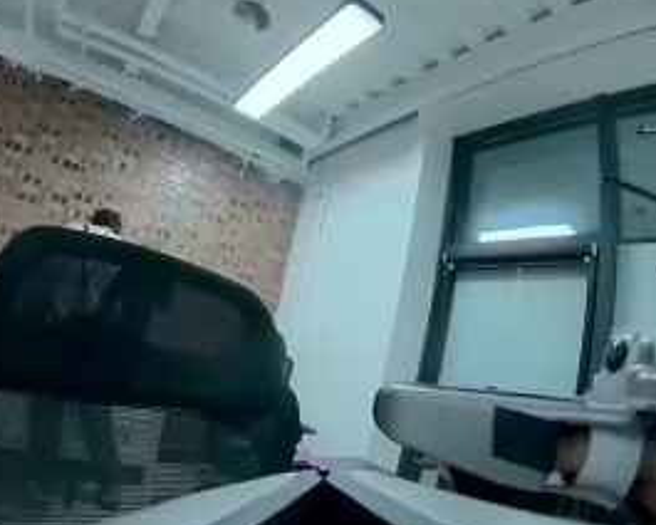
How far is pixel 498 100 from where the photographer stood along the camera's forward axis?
199.8cm

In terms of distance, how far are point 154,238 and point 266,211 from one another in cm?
95.1

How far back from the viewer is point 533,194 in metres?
1.973

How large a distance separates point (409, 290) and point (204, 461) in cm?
173.8

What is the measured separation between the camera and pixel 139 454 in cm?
36.6

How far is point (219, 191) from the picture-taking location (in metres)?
2.855

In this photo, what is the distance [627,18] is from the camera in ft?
4.195

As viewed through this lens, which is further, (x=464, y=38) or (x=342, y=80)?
(x=342, y=80)

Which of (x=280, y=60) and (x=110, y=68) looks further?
(x=110, y=68)

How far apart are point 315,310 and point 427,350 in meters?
0.874

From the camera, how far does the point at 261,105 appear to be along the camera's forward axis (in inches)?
87.86

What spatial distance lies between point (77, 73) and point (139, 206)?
1030 millimetres

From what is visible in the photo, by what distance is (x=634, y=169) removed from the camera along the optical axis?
60.88 inches

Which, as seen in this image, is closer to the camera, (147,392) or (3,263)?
(3,263)

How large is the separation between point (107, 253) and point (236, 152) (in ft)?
9.115

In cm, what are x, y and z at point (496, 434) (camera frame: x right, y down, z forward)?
(5.9, 6.0, 11.6)

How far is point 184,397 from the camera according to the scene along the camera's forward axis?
39.9 centimetres

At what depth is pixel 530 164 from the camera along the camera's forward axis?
80.74 inches

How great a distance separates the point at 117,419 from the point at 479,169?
2486 millimetres

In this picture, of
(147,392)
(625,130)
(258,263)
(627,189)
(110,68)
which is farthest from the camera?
(258,263)

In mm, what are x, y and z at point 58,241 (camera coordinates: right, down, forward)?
(-258, -24, 314)

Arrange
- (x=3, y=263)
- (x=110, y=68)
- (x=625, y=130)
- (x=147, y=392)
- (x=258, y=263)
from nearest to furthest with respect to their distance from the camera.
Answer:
(x=3, y=263) < (x=147, y=392) < (x=625, y=130) < (x=110, y=68) < (x=258, y=263)

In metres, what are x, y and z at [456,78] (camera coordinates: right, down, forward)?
(0.756, -1.105, 2.057)
